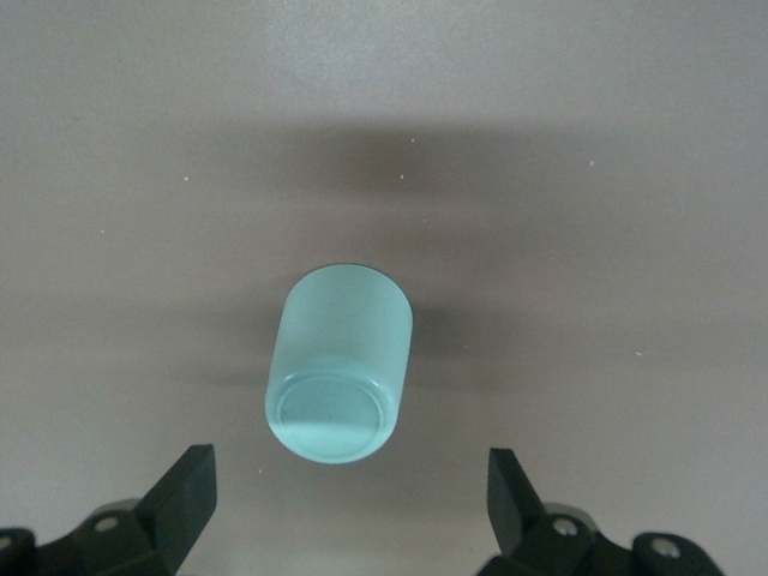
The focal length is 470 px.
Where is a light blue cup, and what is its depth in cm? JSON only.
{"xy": [337, 375], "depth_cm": 18.6}
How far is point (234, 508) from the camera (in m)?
0.33
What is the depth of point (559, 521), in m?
0.11
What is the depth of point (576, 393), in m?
0.28
